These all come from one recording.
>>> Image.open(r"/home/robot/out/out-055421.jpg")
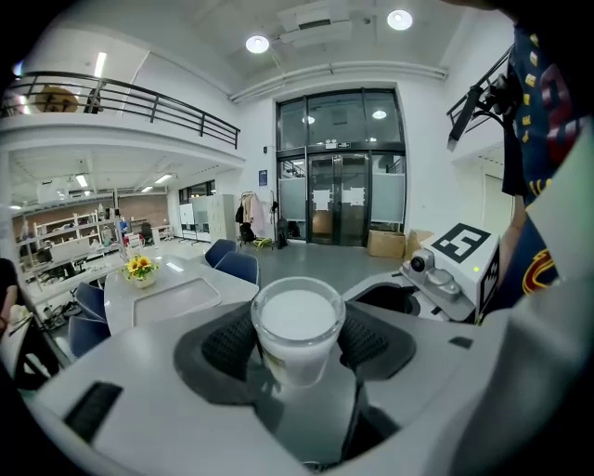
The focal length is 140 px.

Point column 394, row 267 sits 2.5 metres from the camera.
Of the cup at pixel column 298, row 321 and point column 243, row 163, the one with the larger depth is point column 243, row 163.
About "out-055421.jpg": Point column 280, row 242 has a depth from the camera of 4.0 metres.
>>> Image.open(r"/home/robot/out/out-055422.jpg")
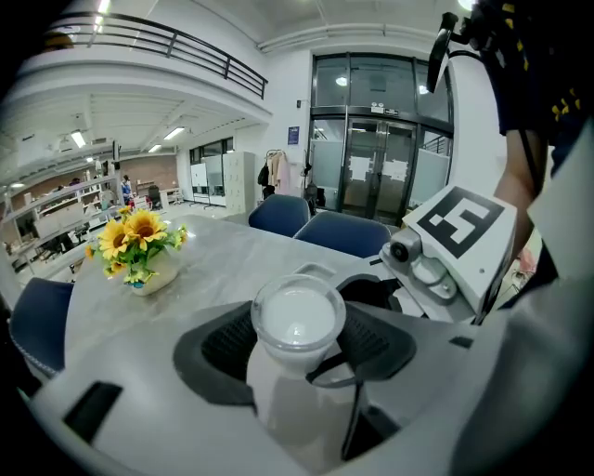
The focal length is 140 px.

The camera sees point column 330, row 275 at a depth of 0.3 metres.
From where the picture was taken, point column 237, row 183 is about 3.7 metres away.
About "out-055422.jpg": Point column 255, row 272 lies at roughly 0.3 metres from the camera.
